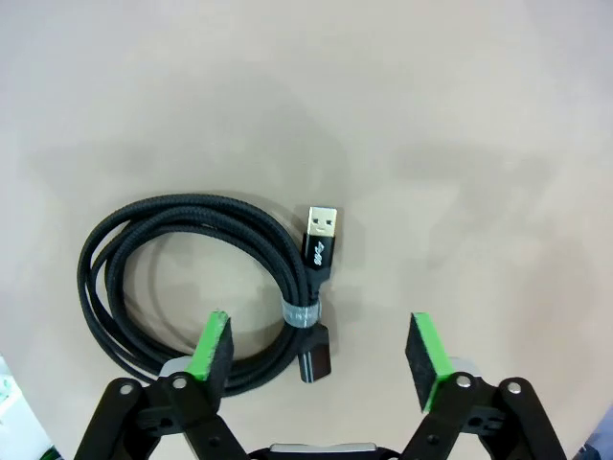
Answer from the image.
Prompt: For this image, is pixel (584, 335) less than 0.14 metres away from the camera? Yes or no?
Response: no

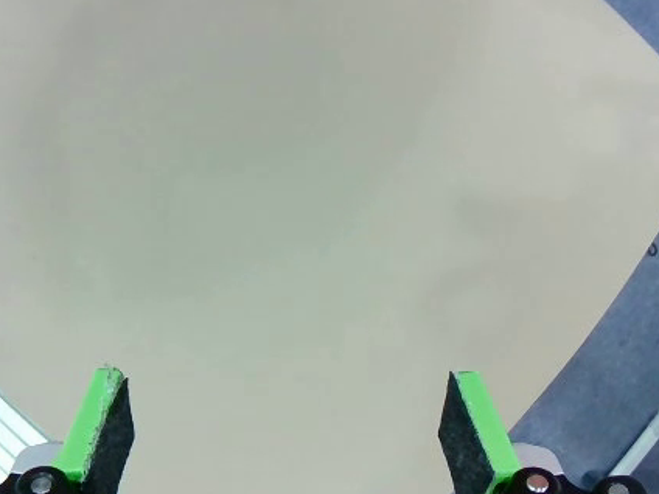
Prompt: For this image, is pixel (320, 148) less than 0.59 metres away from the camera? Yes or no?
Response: yes

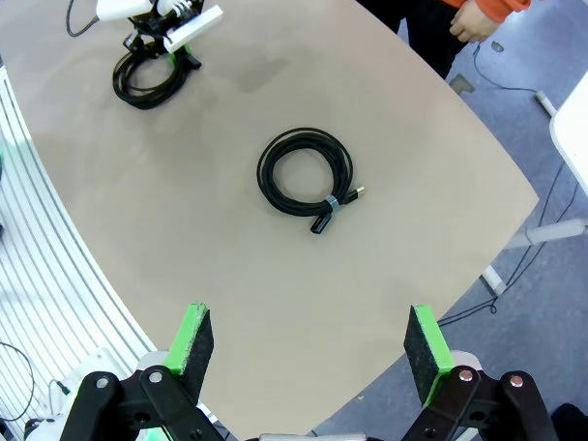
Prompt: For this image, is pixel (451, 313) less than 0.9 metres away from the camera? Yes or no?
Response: no

